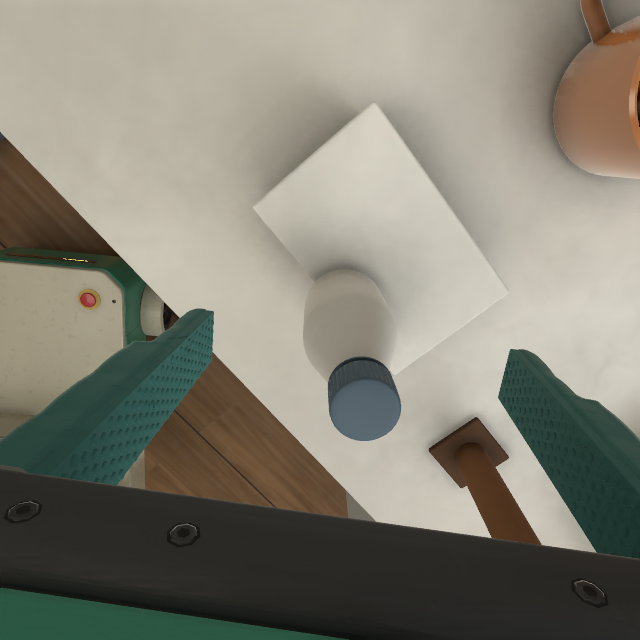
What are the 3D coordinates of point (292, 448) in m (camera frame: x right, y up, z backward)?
(-0.083, -0.388, -1.412)

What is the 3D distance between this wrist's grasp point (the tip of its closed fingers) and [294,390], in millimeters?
198

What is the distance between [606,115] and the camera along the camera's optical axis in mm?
268

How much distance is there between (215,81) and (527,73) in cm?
21.5

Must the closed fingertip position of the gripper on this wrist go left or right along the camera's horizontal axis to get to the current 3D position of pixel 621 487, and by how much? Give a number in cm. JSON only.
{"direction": "right", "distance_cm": 5.9}

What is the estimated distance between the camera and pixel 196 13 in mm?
308

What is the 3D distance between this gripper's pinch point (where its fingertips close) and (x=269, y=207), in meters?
0.112

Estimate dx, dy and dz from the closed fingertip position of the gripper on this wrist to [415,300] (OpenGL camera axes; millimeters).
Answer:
(43, 27, -82)

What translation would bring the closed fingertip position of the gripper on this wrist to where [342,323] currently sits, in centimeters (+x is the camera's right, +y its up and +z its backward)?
(-0.6, 1.4, 0.0)

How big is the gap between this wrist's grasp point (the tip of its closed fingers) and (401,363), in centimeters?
10.3

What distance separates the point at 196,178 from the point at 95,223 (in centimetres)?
8.5

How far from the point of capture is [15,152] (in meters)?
1.137

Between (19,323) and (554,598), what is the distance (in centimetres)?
120.7

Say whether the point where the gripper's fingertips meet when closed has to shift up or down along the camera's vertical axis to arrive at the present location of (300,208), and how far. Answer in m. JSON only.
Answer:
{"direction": "up", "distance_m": 0.080}

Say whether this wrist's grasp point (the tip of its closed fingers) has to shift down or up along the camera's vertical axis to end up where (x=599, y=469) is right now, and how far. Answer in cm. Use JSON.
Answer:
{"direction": "down", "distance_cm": 2.5}

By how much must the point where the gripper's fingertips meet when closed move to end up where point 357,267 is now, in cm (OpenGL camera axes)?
(0.6, 4.7, -7.5)

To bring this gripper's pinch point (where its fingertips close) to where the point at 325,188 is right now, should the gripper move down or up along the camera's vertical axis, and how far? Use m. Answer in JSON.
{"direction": "up", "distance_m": 0.090}

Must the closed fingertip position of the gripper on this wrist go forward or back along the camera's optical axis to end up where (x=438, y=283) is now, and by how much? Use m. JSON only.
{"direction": "forward", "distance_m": 0.079}

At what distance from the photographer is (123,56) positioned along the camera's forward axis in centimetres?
31.6

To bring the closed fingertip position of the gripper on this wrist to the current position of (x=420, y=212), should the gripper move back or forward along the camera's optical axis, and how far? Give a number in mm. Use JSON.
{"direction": "forward", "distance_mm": 66}
